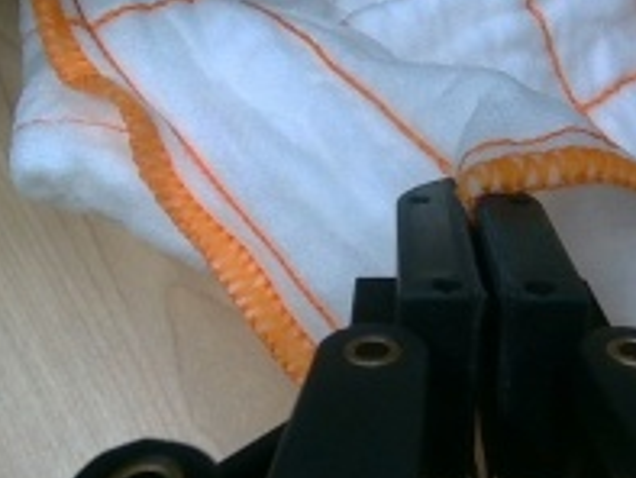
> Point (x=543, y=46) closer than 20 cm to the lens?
Yes
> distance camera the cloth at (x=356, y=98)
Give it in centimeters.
Approx. 13.8 cm
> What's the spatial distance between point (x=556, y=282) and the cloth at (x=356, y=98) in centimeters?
Approx. 7.2 cm
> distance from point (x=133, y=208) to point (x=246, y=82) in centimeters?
Approx. 3.4 cm
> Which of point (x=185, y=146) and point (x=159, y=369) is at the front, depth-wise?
Point (x=185, y=146)
